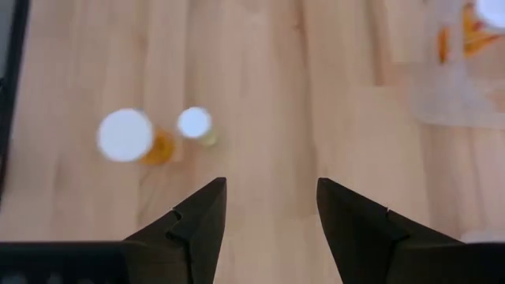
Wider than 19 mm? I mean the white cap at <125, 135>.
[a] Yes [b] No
[a] Yes
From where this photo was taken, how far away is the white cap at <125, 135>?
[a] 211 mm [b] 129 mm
[a] 211 mm
